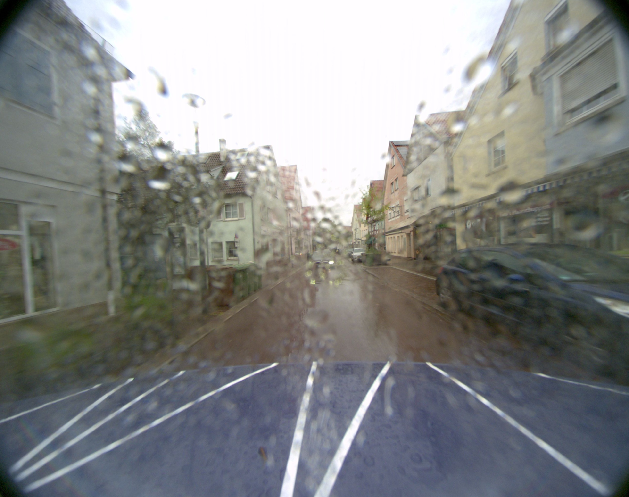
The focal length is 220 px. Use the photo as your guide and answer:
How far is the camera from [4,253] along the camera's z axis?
12.9 feet

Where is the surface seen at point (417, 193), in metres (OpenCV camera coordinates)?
(8.76, -4.95, 19.13)

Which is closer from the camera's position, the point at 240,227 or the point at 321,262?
the point at 321,262

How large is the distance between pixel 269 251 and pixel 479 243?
595 inches

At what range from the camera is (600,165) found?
17.0ft

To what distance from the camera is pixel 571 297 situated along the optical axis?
8.88ft

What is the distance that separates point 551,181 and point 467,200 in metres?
4.94

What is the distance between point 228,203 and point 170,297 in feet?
34.7

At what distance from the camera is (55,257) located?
4.56 m

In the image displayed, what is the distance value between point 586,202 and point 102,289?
541 inches

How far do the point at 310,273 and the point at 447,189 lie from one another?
32.4 ft

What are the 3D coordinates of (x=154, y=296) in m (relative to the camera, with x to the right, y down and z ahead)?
(-6.42, 1.80, 8.81)

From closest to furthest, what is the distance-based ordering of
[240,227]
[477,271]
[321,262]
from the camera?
[477,271]
[321,262]
[240,227]

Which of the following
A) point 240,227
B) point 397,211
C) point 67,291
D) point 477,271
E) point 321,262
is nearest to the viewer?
point 477,271

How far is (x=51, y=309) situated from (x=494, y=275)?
8.79m

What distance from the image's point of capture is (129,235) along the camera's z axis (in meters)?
9.03

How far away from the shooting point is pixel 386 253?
1158 inches

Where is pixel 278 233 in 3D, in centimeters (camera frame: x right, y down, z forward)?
(-378, -182, 2255)

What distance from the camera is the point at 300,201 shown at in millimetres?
37154

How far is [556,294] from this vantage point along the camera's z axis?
2821 mm

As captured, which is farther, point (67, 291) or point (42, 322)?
point (67, 291)

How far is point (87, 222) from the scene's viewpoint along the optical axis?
5.13 metres

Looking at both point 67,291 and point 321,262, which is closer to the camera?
point 67,291
